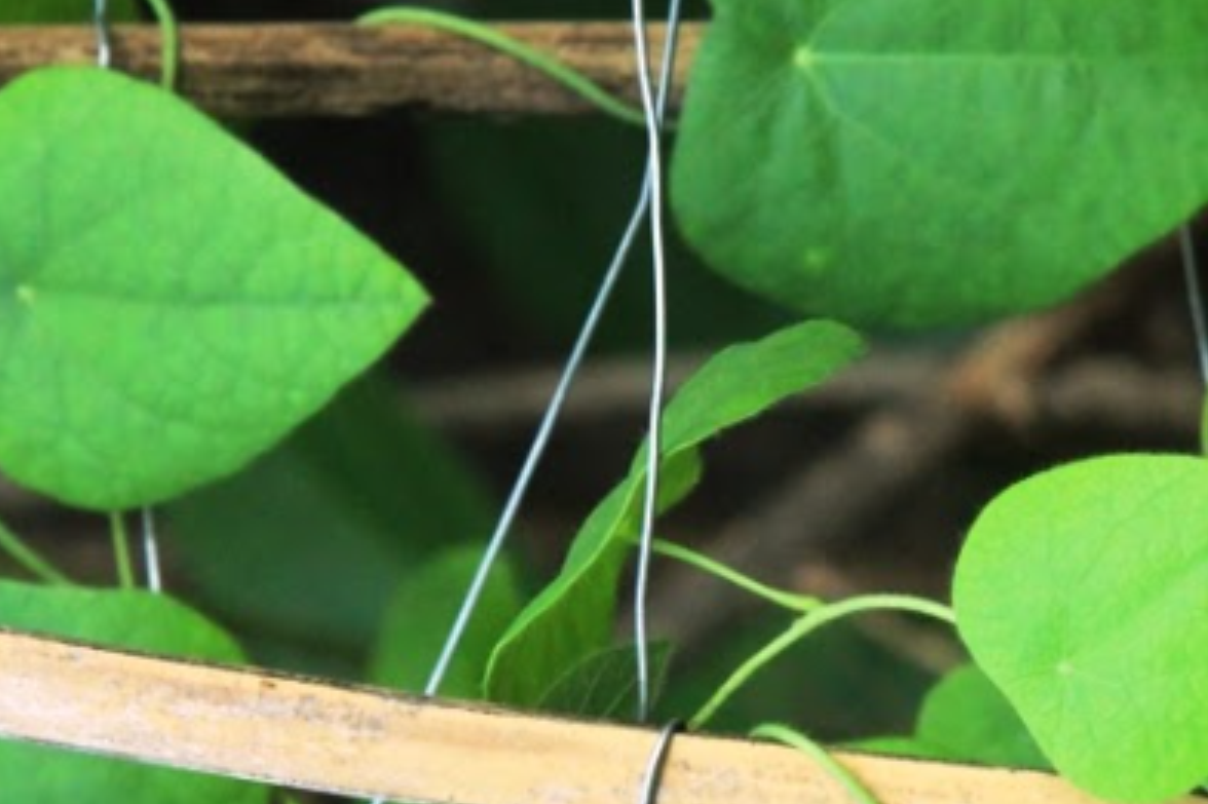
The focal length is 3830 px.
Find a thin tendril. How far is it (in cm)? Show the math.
Location: (506, 50)
Edge pixels: (362, 13), (639, 112)
Size in the image = √((639 - 362)² + (112 - 13)²) = 294 px
Physical size ≈ 3.4 cm
Distance from the camera = focal length · physical size / size in the image = 3830 · 3.4 / 294 = 44.3 cm
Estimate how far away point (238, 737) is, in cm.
38.5
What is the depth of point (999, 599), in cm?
38.3
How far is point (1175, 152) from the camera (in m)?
0.435
